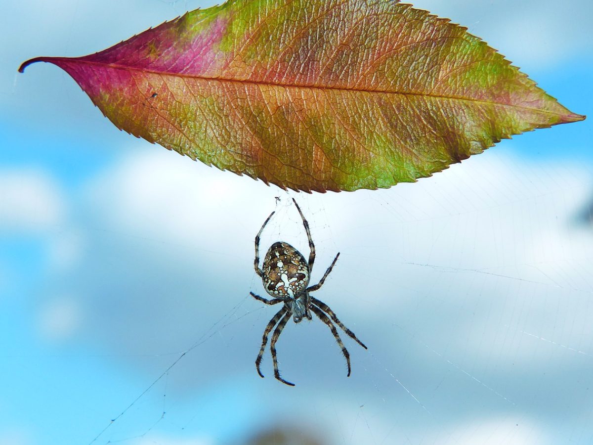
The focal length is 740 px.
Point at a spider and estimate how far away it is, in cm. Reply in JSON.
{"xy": [293, 292], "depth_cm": 14.6}
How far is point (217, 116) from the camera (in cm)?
7.5
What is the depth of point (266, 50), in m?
0.07
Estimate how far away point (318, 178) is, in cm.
7.6
